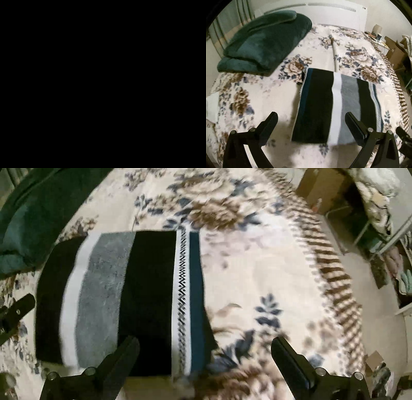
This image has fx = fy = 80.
The pale pole at pixel [335, 56] and the floral bedspread at pixel [257, 101] differ in depth, and the closer of them is the floral bedspread.
Behind the striped knit garment at pixel [335, 103], at a greater camera distance, sits the spot at pixel [360, 47], by 0.287 m.
The actual distance between the floral bedspread at pixel [257, 101] and the striped knit garment at pixel [335, 103] is close to 0.311 m.
